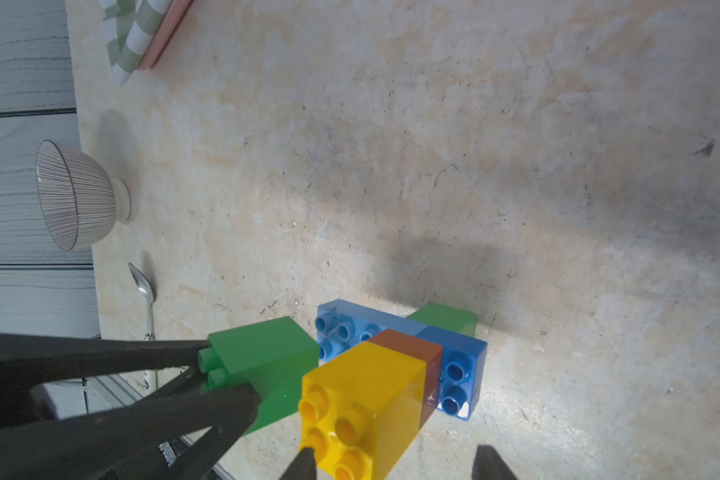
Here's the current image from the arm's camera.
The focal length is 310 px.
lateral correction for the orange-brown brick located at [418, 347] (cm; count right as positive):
0.7
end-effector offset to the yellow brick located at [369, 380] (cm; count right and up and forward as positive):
[-1.2, 0.6, 2.2]
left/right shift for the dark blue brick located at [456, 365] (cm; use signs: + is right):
2.5
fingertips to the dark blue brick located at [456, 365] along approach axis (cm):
5.0
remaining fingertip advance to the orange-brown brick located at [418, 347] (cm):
4.7
